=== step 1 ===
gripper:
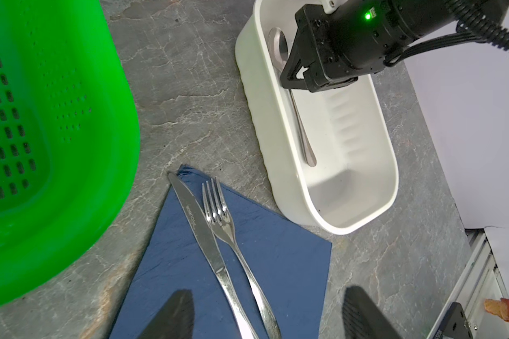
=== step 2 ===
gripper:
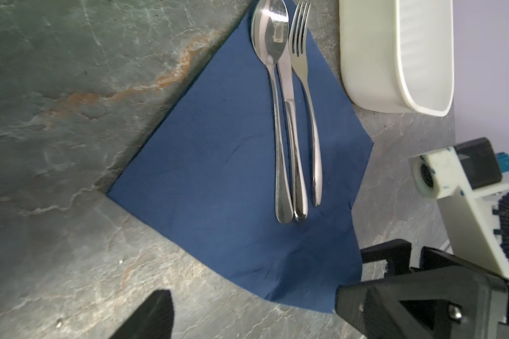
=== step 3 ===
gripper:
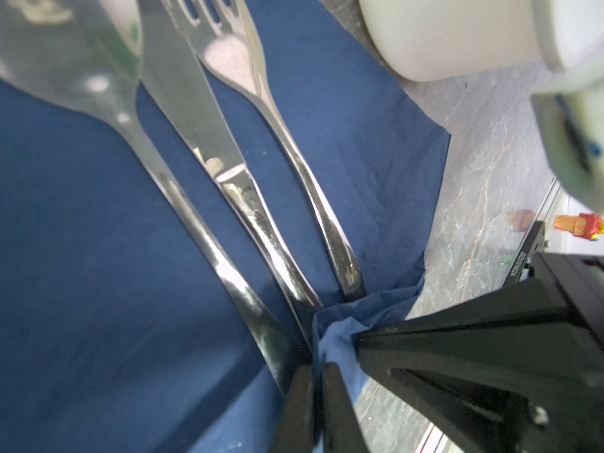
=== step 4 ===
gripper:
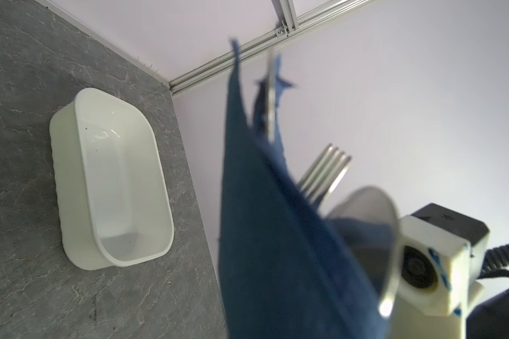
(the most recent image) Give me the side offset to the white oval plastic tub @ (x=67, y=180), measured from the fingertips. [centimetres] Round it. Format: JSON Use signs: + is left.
{"left_cm": 25}
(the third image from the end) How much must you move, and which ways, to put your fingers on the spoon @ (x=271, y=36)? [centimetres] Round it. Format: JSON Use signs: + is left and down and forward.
{"left_cm": -1, "down_cm": -7, "forward_cm": 17}
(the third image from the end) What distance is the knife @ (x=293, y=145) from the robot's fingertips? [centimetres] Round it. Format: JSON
{"value_cm": 15}
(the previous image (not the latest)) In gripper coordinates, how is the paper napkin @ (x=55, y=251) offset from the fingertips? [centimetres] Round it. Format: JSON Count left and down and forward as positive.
{"left_cm": 6, "down_cm": -6, "forward_cm": -1}
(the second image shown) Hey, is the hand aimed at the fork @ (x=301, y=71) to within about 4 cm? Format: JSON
{"value": false}
